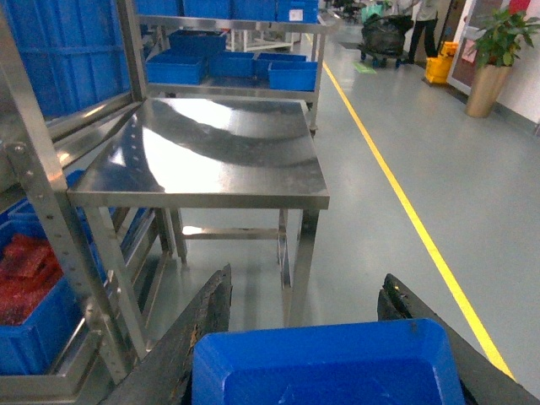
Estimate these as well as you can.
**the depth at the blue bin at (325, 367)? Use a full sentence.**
The distance from the camera to the blue bin at (325, 367) comes out to 5.7 cm.

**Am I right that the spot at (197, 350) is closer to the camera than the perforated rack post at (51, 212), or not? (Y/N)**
Y

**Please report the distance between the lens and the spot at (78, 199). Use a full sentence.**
From where the picture was taken, the spot at (78, 199) is about 69.4 cm away.

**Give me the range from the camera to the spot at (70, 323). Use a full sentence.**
The distance from the camera to the spot at (70, 323) comes out to 90.9 cm.

